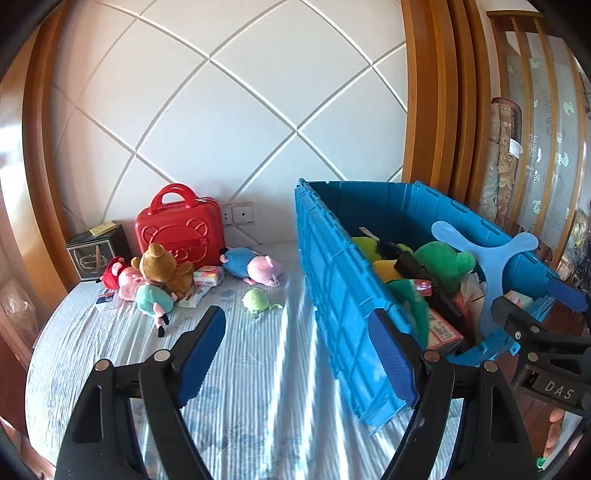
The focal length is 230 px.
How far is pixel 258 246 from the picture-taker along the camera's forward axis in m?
0.893

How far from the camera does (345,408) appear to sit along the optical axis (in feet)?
1.156

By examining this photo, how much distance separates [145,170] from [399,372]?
89.6cm

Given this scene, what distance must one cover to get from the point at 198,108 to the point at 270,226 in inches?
20.68

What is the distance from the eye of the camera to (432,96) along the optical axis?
1.967ft

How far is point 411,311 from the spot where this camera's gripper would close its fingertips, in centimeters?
17.0

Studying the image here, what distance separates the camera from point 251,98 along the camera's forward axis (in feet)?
2.064

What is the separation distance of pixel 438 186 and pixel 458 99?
411mm

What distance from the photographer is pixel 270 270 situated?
651 millimetres

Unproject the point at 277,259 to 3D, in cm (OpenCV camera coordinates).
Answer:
(-5.9, 3.4, 81.2)

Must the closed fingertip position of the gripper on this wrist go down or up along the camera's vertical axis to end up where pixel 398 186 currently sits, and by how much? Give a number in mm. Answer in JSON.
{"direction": "up", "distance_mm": 237}

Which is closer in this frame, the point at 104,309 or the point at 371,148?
the point at 104,309

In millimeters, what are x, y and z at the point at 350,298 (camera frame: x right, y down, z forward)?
(63, 54, 245)

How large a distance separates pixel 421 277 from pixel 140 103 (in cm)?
95.5

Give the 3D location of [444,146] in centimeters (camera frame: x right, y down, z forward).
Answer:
(58.7, -40.2, 67.5)

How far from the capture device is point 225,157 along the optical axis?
0.717 metres

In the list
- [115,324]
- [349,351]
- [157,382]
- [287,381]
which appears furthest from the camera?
[115,324]

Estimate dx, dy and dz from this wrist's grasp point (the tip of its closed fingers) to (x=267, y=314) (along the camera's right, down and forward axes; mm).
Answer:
(-72, 136, 455)

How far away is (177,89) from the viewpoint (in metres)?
0.549

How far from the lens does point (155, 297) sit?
20.37 inches

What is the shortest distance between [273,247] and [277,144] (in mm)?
387

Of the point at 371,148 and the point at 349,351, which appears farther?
the point at 371,148

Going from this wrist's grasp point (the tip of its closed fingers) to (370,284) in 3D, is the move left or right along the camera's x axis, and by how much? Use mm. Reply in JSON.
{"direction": "right", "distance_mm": 79}

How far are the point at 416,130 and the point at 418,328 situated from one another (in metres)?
0.763

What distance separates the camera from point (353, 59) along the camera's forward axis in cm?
59.6

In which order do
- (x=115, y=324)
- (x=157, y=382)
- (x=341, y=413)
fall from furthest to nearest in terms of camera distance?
1. (x=115, y=324)
2. (x=341, y=413)
3. (x=157, y=382)

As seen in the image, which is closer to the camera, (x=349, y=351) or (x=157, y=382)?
(x=157, y=382)
